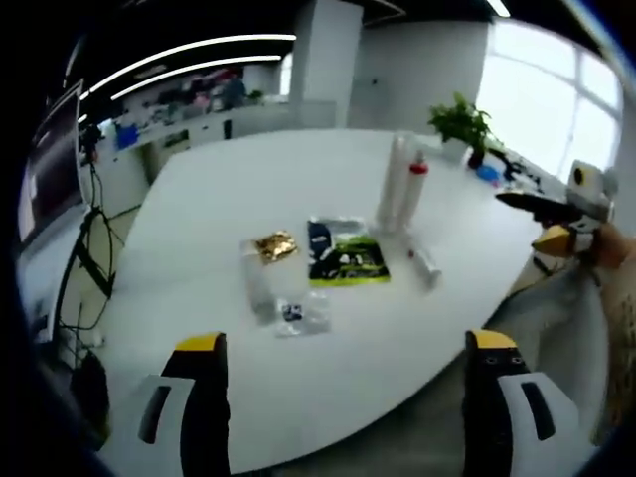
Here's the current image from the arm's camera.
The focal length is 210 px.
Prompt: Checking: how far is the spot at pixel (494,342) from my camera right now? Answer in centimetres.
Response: 7.6 centimetres

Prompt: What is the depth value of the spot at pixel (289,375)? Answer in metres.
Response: 0.186 metres

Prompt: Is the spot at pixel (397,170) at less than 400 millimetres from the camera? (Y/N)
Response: Y

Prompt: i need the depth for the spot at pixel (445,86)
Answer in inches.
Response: 67.4 inches

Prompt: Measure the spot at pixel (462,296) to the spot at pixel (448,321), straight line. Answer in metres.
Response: 0.059 metres

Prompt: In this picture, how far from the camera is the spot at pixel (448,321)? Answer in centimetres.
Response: 24.9 centimetres

